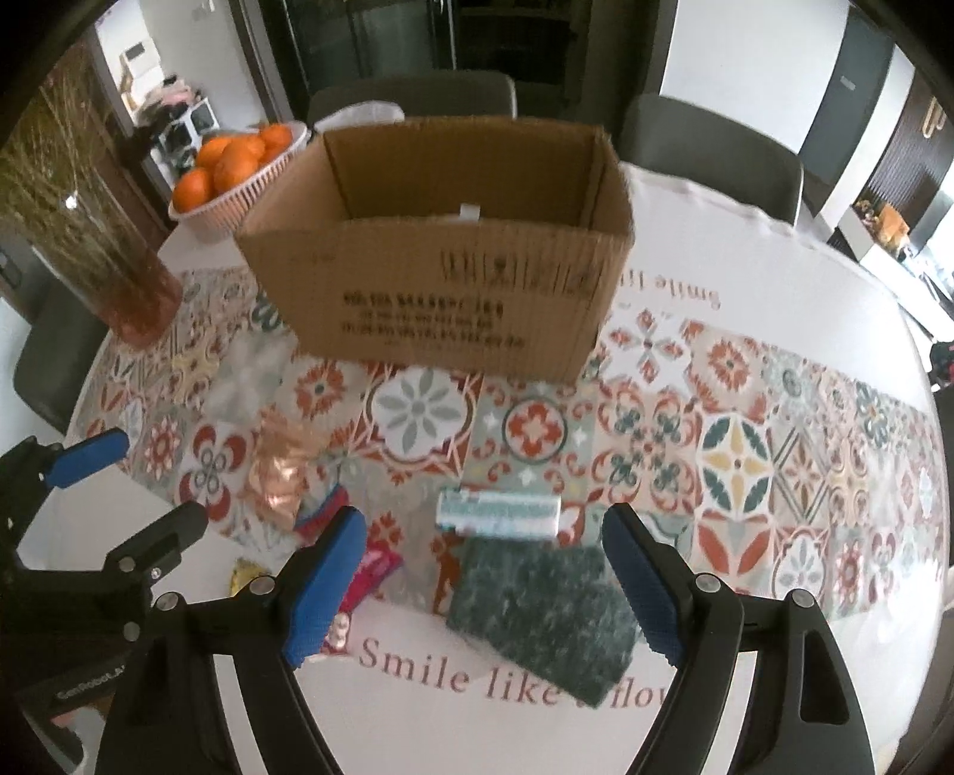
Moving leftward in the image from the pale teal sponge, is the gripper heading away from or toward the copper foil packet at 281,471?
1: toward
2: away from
1
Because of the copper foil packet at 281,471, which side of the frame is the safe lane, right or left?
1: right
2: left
1
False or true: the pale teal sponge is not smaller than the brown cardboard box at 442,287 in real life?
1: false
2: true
1
